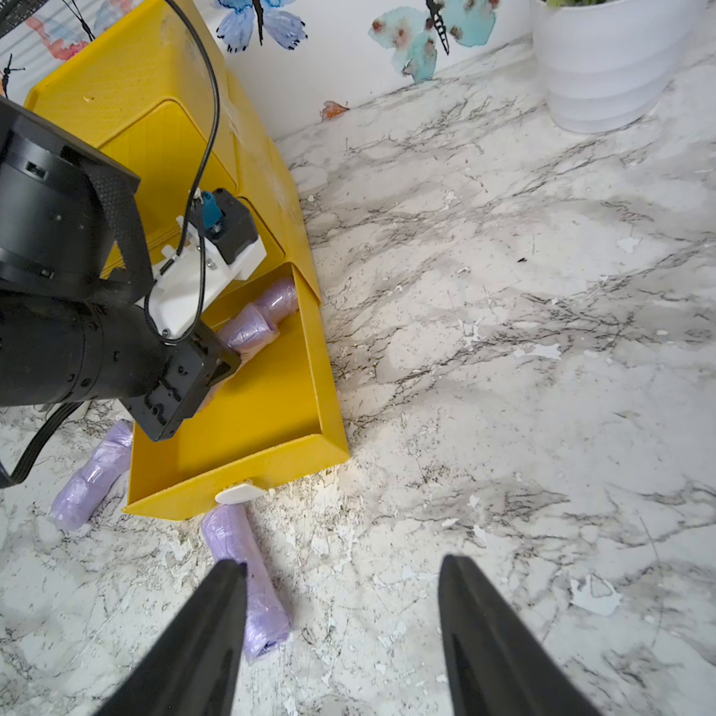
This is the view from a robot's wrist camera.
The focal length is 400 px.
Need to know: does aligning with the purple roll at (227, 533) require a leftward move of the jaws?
Yes.
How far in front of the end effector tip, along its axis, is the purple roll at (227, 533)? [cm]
16.5 cm or so.
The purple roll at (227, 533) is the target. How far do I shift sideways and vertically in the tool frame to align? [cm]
It's 8.5 cm to the left and 17.4 cm down in the gripper's frame.
